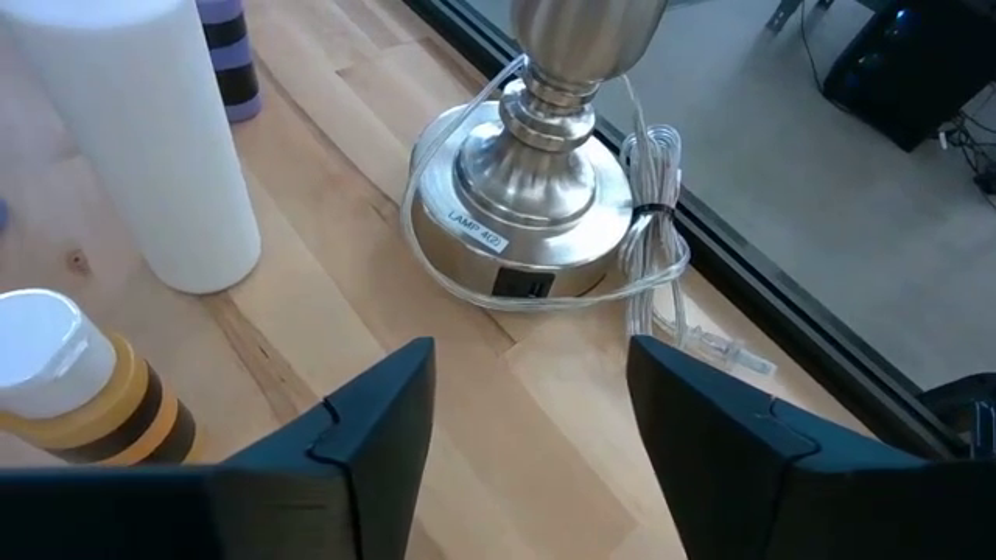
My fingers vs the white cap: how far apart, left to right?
Left 4.5 inches.

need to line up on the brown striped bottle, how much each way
Left 4.7 inches and down 0.9 inches.

